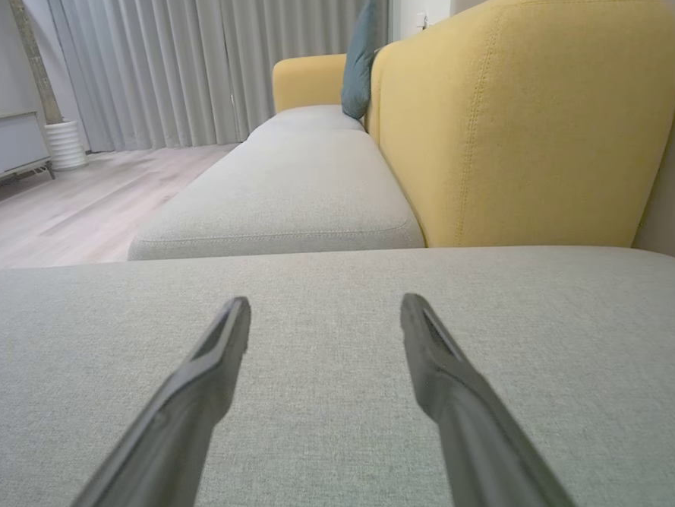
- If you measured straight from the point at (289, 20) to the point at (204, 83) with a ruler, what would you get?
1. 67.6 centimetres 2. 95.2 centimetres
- 2. 95.2 centimetres
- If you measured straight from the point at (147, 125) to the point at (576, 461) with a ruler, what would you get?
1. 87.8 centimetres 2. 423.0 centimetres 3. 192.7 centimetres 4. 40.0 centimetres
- 2. 423.0 centimetres
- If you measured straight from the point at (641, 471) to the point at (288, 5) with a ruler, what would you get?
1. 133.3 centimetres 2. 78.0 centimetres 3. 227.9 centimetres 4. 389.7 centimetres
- 4. 389.7 centimetres
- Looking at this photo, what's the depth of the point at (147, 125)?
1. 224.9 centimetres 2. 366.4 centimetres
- 2. 366.4 centimetres
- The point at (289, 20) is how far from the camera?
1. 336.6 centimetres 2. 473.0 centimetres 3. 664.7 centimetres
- 1. 336.6 centimetres
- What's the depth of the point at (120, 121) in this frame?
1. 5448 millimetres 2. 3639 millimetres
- 2. 3639 millimetres
